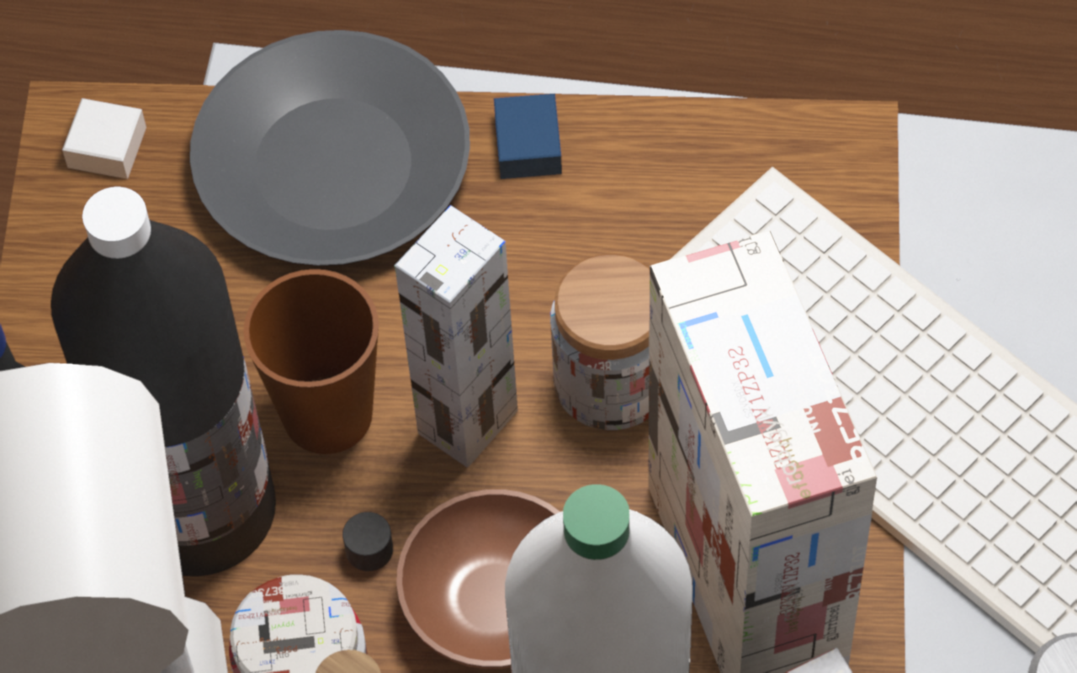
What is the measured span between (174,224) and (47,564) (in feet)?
2.026

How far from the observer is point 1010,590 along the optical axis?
1.622 metres

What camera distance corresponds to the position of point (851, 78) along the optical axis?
2.556m

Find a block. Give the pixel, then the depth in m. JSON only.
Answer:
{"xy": [527, 136], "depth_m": 1.773}

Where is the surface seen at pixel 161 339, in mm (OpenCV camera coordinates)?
(-184, 1, 1450)

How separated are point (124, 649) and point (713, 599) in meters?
0.441

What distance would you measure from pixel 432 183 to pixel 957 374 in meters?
0.331

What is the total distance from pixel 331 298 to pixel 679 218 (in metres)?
0.234

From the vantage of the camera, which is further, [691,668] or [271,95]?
[271,95]

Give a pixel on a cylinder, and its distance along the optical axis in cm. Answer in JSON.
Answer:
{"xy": [368, 541], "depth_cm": 164.4}

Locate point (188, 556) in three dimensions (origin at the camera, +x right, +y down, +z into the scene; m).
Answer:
(-0.193, 0.121, 1.637)

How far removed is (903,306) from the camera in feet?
5.628

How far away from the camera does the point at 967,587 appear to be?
1.630 metres

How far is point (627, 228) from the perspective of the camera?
5.789 ft

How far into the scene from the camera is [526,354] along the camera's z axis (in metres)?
1.724

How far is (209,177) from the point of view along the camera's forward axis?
5.800 ft

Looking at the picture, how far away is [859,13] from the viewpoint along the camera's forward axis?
8.498 feet

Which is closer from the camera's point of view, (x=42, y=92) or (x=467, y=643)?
(x=467, y=643)

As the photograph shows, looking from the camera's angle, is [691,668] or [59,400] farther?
[691,668]
